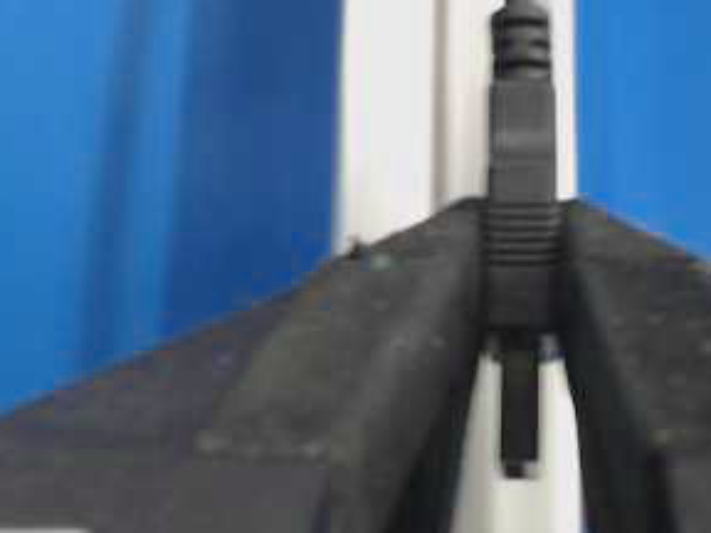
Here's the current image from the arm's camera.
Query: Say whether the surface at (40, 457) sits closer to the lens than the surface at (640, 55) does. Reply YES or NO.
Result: YES
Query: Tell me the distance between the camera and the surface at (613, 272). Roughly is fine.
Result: 5 inches, roughly.
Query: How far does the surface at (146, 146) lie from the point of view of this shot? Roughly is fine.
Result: 8 inches or so.
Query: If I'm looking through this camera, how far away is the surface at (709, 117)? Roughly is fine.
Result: Approximately 9 inches.
